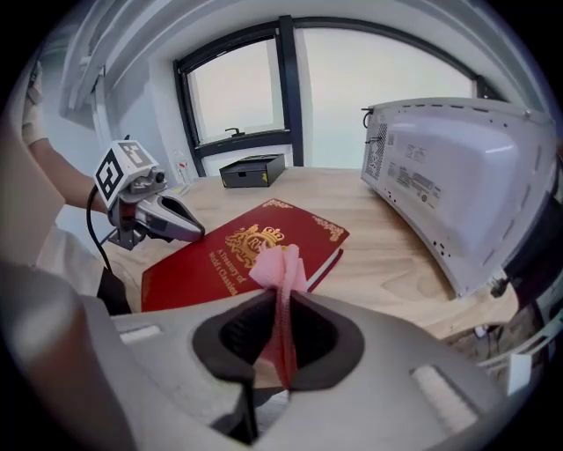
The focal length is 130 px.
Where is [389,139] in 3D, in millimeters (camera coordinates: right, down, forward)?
(235, -189, 214)

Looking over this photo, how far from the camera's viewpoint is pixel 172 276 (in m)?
0.15

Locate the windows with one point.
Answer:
(238, 89)

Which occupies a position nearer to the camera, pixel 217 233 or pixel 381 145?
pixel 217 233

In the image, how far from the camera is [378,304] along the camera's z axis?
0.14 metres

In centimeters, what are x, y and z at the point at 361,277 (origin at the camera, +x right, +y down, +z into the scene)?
(11.5, 7.6, 16.9)

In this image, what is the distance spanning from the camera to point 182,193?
0.54 metres

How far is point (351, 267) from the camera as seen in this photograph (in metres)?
0.19

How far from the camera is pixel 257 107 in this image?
78.0 cm

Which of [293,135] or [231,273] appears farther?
[293,135]

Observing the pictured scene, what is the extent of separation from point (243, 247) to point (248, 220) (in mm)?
64

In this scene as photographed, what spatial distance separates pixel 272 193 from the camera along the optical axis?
1.383 ft

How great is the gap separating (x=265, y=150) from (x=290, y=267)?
1.04 m

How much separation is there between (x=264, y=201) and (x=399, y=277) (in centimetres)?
35.6

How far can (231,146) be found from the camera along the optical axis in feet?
3.09

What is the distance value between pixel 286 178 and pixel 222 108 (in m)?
0.93

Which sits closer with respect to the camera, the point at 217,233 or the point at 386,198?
the point at 217,233

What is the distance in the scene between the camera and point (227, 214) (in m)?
0.34
